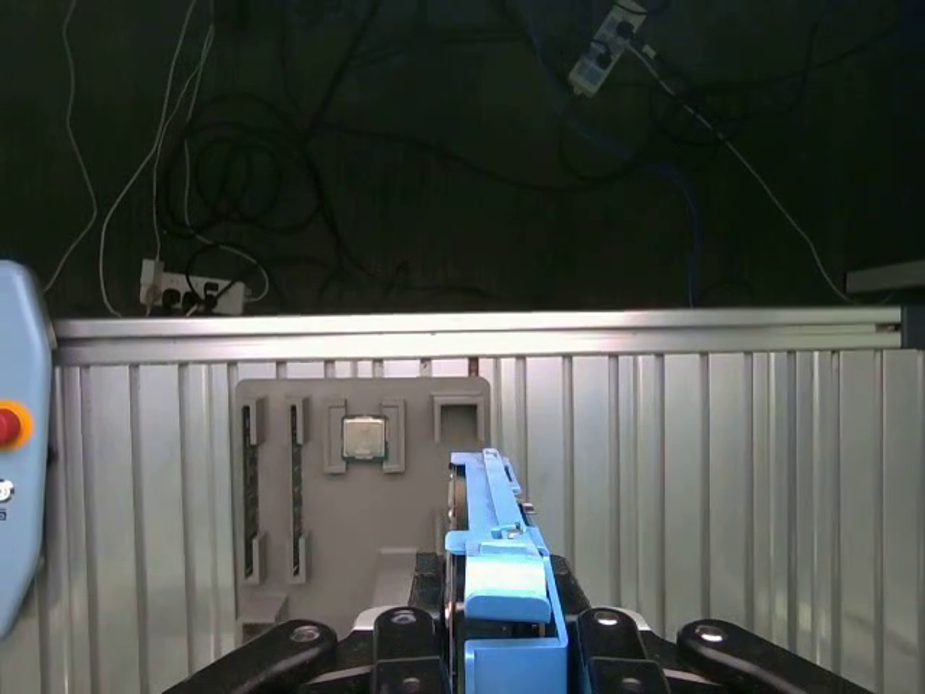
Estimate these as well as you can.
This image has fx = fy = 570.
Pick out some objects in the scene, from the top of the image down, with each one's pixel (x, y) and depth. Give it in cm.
1. white power strip: [594, 67]; 131.2 cm
2. white power strip: [172, 291]; 125.4 cm
3. silver metal square block: [364, 438]; 45.6 cm

